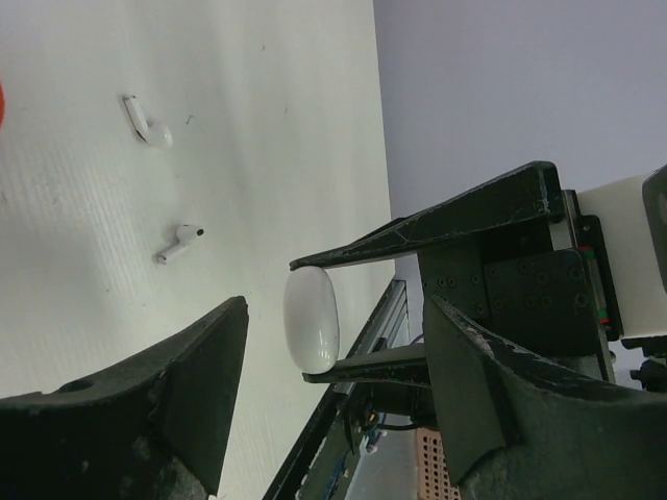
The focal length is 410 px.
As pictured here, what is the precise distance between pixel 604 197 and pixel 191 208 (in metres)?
0.224

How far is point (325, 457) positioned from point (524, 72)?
653 millimetres

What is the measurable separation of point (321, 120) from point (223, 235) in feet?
0.731

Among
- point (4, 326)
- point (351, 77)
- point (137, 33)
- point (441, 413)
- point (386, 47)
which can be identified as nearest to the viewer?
point (441, 413)

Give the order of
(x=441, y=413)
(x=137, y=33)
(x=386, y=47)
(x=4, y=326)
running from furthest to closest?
(x=386, y=47) → (x=137, y=33) → (x=4, y=326) → (x=441, y=413)

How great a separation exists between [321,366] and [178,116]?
0.176 metres

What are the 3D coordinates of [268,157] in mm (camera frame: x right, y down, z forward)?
(-62, -79, 350)

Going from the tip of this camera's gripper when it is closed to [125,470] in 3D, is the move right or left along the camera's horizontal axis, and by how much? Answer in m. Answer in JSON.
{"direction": "left", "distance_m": 0.031}

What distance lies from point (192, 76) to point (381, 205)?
486 mm

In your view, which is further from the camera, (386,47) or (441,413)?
(386,47)

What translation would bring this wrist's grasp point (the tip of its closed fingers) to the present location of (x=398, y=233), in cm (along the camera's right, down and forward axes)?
(2.9, -2.6, 3.5)

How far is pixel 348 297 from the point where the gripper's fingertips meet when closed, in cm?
39.7

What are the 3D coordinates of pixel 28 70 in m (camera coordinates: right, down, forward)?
(-0.130, -0.075, 0.168)

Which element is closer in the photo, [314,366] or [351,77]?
[314,366]

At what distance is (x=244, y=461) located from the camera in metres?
0.315

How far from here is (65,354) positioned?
18.2cm

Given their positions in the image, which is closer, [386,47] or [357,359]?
[357,359]

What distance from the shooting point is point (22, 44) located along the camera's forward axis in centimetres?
16.5

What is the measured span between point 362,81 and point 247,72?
0.323 m

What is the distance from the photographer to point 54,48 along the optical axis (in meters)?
0.177

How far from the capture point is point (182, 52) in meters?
0.252

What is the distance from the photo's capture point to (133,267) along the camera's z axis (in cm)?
21.7

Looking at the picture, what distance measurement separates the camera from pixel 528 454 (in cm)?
6.8

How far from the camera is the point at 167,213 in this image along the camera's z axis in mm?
240

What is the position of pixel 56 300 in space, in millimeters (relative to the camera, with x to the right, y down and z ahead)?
(-126, 23, 178)

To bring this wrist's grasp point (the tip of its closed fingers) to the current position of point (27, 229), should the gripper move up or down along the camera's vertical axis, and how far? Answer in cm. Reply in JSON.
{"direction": "up", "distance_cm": 2.7}

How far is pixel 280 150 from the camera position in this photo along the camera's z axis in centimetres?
37.0
